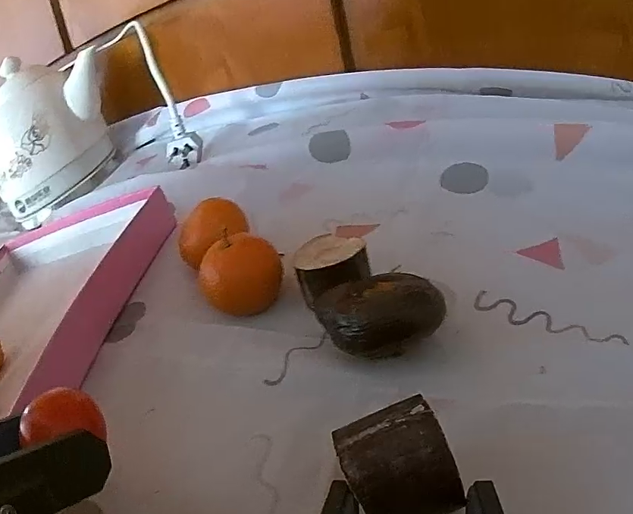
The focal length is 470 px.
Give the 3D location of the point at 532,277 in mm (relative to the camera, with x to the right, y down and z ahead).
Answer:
(99, 6, 199)

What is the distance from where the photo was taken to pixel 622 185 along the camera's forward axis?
244 mm

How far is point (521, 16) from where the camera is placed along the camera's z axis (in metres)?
0.368

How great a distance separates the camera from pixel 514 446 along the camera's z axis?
13.2 cm

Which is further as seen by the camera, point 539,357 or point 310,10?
point 310,10

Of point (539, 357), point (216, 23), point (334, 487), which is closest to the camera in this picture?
point (334, 487)

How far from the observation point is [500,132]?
0.933 feet

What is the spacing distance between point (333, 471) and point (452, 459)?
49mm

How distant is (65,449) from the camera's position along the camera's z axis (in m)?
0.102

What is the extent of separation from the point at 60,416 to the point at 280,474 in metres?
0.076

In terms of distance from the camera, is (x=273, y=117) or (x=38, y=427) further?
(x=273, y=117)

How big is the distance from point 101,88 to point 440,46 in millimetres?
432

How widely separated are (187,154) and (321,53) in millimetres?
171

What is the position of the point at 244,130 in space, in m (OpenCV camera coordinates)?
(-0.075, -0.130, 0.458)

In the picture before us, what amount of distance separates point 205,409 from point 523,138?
24.8 centimetres

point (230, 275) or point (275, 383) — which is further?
point (230, 275)

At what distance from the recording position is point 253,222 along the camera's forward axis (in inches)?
11.41

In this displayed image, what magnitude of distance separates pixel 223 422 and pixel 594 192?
23.9cm

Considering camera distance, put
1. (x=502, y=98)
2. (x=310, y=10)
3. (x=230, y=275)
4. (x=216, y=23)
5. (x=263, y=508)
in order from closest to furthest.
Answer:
1. (x=263, y=508)
2. (x=230, y=275)
3. (x=502, y=98)
4. (x=310, y=10)
5. (x=216, y=23)

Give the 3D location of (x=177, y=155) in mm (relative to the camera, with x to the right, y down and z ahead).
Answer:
(-130, -98, 416)

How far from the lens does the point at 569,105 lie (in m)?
0.343

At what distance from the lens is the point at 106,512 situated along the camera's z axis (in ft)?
0.478

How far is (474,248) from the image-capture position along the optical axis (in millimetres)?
225
